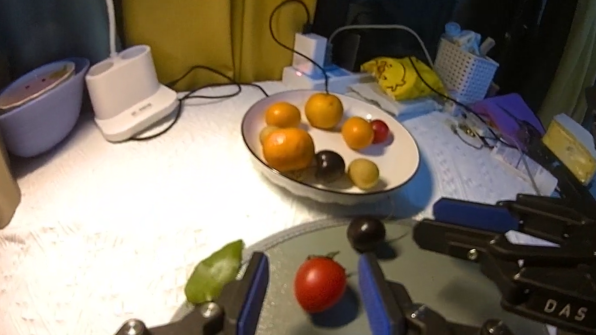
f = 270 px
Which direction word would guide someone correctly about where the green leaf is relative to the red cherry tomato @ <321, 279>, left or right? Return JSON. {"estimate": "left"}
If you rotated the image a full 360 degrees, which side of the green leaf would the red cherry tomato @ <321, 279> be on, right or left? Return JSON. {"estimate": "right"}
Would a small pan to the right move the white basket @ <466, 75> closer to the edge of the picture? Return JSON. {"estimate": "no"}
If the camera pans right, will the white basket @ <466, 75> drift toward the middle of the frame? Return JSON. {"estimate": "yes"}
